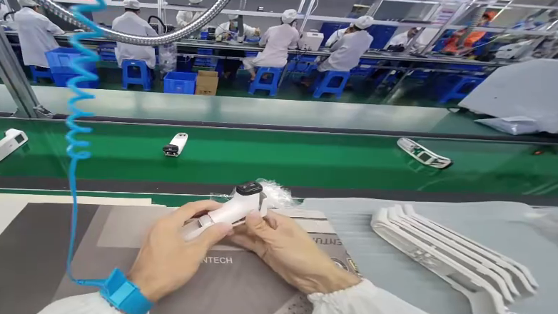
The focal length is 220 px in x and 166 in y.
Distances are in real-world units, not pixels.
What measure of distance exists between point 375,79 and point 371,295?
6722mm

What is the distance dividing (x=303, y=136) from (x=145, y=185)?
0.49 m

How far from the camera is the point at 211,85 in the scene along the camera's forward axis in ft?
9.72

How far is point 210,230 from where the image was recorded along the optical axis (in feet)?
0.82

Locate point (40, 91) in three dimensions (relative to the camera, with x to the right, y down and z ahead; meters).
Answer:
(-3.051, -1.193, 2.089)

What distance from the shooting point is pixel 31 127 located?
1.449 feet

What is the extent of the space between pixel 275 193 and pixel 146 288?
269 mm

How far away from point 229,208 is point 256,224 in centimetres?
4.0

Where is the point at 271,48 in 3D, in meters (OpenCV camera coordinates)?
(-0.108, -1.976, 3.301)

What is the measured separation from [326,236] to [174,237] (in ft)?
0.84

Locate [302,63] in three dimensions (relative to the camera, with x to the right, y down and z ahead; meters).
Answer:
(0.401, -2.437, 4.912)

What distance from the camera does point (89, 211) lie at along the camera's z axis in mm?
272

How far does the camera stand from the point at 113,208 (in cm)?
29.1

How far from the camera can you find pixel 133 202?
0.32m

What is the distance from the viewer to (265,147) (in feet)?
2.20

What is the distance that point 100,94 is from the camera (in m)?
2.64

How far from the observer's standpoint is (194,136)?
1.918 ft

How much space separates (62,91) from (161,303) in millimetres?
3640
